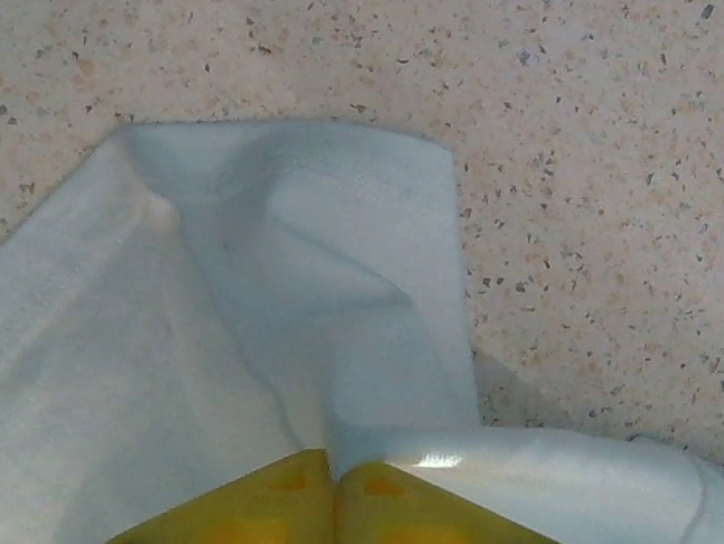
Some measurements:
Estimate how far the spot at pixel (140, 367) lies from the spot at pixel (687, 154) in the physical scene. Approximately 0.185 metres
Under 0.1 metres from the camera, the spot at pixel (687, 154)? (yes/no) No
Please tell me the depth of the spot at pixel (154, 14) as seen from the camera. Approximately 0.148 metres
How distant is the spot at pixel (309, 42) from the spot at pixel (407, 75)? Approximately 0.029 metres
